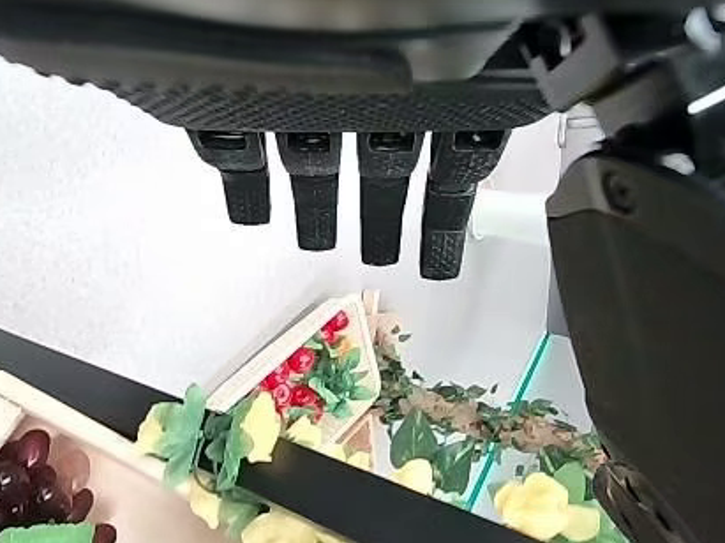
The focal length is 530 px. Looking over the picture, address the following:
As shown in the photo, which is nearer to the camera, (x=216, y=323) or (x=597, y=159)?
(x=597, y=159)

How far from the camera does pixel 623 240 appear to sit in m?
0.07

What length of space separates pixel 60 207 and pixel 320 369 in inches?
24.83

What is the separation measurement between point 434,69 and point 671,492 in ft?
0.22

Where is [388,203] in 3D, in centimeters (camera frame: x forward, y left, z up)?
(17.0, -0.8, 2.1)

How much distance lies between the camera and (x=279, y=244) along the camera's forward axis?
40.89 inches

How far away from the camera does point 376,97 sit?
0.08 meters

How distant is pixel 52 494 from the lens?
0.30m

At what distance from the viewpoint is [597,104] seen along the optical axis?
64 millimetres

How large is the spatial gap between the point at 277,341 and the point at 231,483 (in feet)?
2.70

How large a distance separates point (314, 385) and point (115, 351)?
0.47 metres

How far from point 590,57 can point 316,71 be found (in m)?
0.03

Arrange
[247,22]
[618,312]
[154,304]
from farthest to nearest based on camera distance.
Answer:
[154,304]
[618,312]
[247,22]

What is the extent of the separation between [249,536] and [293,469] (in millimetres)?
43

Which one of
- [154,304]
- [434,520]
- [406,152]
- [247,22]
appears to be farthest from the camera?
[154,304]

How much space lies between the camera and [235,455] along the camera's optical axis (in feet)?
0.83

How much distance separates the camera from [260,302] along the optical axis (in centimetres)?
101.2

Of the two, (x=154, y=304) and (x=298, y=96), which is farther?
(x=154, y=304)

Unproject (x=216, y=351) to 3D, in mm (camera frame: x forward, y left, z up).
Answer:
(931, 261, -143)

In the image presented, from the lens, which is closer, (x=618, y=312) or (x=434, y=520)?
(x=618, y=312)

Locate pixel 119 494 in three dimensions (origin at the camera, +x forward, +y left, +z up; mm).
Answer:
(328, 156, -143)

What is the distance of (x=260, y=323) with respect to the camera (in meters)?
1.02

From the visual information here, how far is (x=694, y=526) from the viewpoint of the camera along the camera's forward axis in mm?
76
